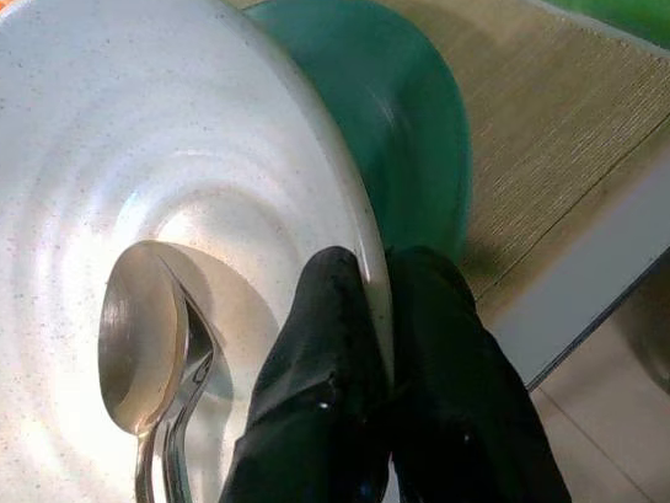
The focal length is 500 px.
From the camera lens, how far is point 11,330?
0.170 metres

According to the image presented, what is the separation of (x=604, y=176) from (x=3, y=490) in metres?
0.229

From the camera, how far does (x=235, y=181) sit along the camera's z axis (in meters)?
0.145

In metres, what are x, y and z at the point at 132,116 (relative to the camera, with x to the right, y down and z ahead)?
(-0.060, -0.040, 0.146)

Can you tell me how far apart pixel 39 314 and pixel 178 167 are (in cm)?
7.4

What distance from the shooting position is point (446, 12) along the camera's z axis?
236 mm

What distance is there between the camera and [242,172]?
14.1 centimetres

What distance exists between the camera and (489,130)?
20.7 centimetres

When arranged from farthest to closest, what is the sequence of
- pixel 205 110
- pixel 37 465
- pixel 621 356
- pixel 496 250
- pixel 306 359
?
pixel 621 356 > pixel 496 250 > pixel 37 465 > pixel 205 110 > pixel 306 359

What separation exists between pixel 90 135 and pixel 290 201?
0.072 m

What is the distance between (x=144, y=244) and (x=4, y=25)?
0.072 metres

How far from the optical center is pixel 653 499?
72.3 cm

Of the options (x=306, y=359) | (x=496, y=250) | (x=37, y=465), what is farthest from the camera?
(x=496, y=250)

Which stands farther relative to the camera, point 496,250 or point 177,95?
point 496,250

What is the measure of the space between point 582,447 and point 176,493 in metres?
0.789

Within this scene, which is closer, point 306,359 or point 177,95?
point 306,359

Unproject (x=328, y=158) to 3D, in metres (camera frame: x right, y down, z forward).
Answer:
(-0.001, -0.014, 0.076)

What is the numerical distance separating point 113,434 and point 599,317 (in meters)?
0.172

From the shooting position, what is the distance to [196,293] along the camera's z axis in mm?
155

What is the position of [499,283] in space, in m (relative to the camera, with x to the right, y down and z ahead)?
(0.063, 0.012, 0.192)

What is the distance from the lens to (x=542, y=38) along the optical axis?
20.8 centimetres

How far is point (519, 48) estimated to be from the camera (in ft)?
0.697

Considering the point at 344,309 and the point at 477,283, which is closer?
the point at 344,309
